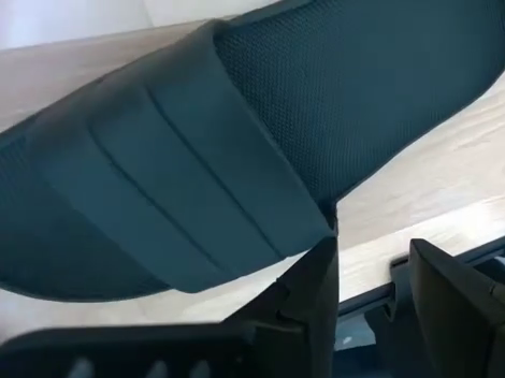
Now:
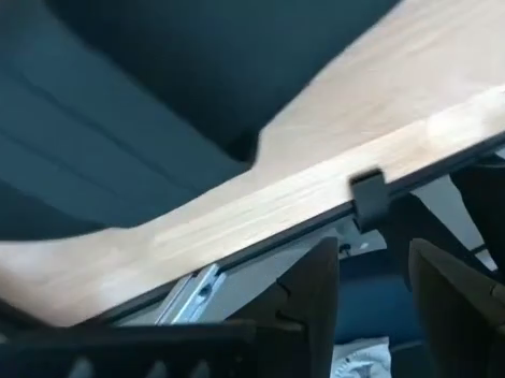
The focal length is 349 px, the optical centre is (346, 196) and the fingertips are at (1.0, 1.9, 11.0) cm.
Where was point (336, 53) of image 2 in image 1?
[411, 140]
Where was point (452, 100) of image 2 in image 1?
[491, 191]
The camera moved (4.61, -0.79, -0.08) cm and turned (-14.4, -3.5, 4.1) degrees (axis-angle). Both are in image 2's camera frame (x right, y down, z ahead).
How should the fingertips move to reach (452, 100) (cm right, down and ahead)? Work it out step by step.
Same point in image 1: (491, 191)
Lens distortion: small
Corrected for the turn = (491, 191) rotated by (14.4, 3.5, -4.1) degrees = (519, 87)
Shift in x = 519 - 452 = 67 px
Pixels from centre = 519 - 346 = 173 px
Depth = (focal length * move right - pixels from centre * move ahead) / shift = (349 * 4.61 - 173 * (-0.08)) / 67 = (1608.89 - (-13.84)) / 67 = 1622.73 / 67 = 24.2 cm
Right of the camera = (x - centre x) * depth / focal length = (452 - 346) * 24.2 / 349 = 7.4 cm
Down from the camera = (y - centre y) * depth / focal length = (100 - 196) * 24.2 / 349 = -6.7 cm
Offset = (right, down, depth) - fingertips = (7.4, -6.7, 24.2) - (1.0, 1.9, 11.0) = (6.4, -8.6, 13.2) cm
Between the fingers? no
